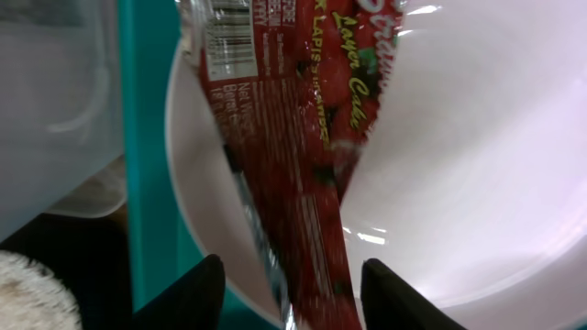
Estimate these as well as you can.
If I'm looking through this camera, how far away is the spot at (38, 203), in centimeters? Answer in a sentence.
In this image, the depth of the spot at (38, 203) is roughly 14.6 centimetres.

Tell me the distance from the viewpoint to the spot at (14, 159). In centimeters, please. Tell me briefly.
The camera depth at the spot at (14, 159) is 13.8 centimetres.

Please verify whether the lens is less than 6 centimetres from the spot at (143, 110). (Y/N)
N.

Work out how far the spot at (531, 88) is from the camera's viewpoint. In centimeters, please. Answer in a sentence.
The distance from the camera to the spot at (531, 88) is 11.0 centimetres.

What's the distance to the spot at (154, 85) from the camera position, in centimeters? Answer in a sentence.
From where the picture was taken, the spot at (154, 85) is about 11.9 centimetres away.

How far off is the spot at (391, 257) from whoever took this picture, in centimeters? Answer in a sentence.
Seen from the camera, the spot at (391, 257) lies at a depth of 14.2 centimetres.

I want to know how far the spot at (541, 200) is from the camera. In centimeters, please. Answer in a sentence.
The distance between the lens and the spot at (541, 200) is 12.5 centimetres.

